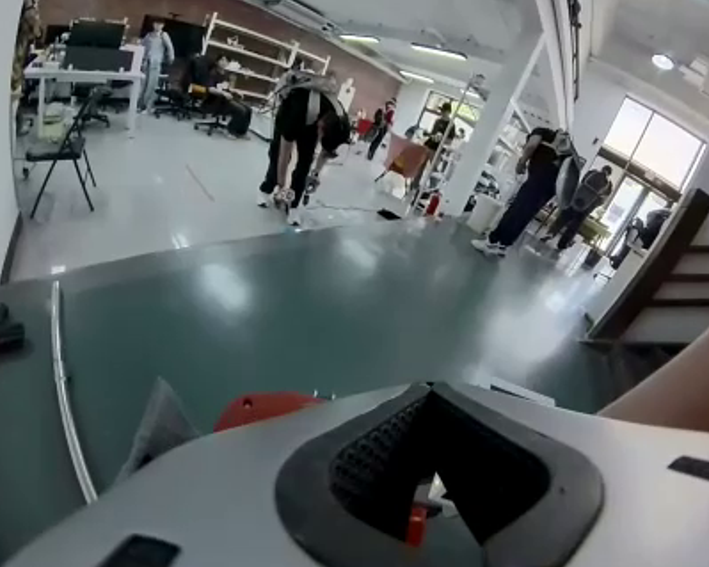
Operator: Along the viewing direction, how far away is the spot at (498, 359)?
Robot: 4 feet
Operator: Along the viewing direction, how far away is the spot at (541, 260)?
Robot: 9 feet
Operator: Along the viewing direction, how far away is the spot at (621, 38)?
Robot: 9 feet
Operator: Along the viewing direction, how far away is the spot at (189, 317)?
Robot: 3 feet
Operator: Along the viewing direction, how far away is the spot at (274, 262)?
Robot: 4 feet
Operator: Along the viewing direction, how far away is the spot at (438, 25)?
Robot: 10 feet
